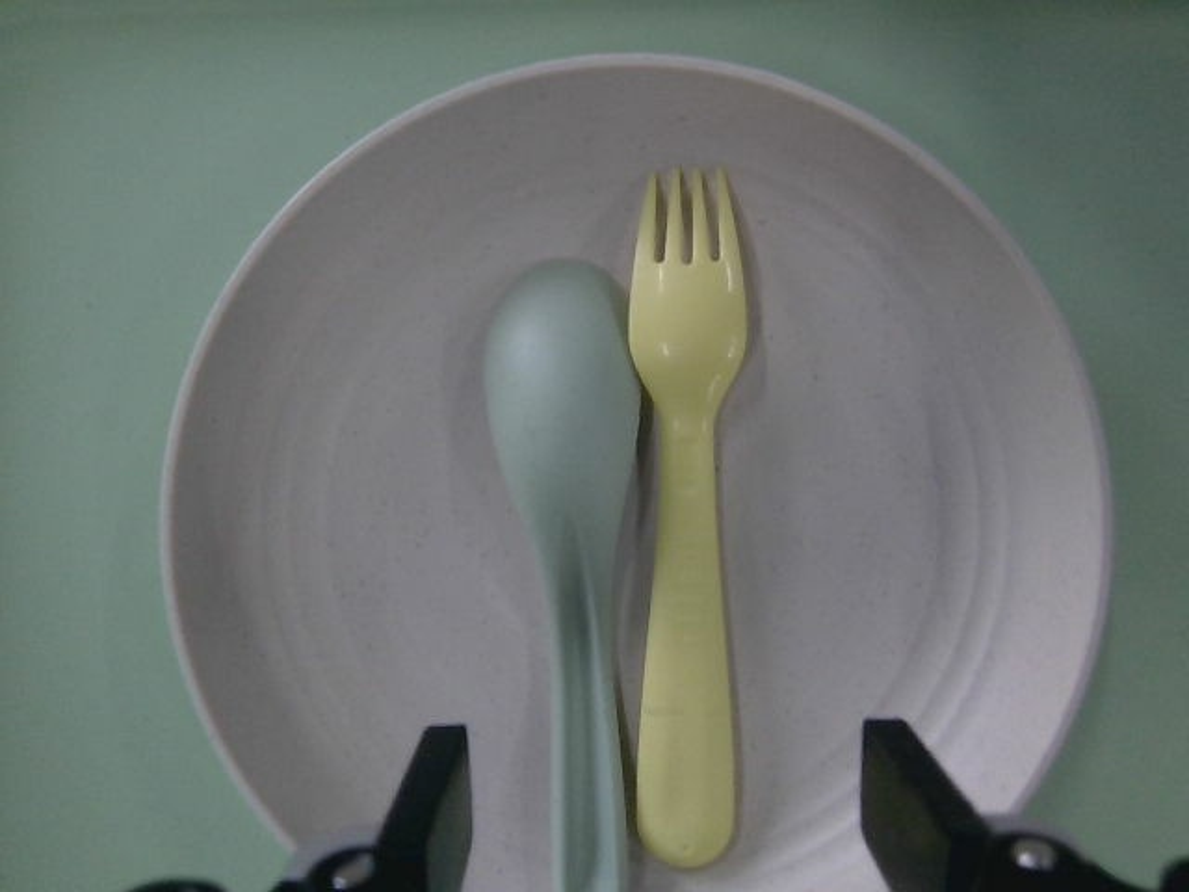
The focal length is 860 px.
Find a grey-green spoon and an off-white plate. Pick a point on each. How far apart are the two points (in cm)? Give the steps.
Grey-green spoon: at (567, 465), depth ≈ 19.5 cm
Off-white plate: at (911, 482), depth ≈ 20.3 cm
Difference in the image plane ≈ 8.1 cm
Depth difference = 20.3 - 19.5 = 0.8 cm
Straight-line distance = √(difference in the image plane² + depth difference²) = √(8.1² + 0.8²) = 8.1 cm
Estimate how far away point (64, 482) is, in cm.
21.4
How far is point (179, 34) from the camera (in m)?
0.213
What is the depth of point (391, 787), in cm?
20.8
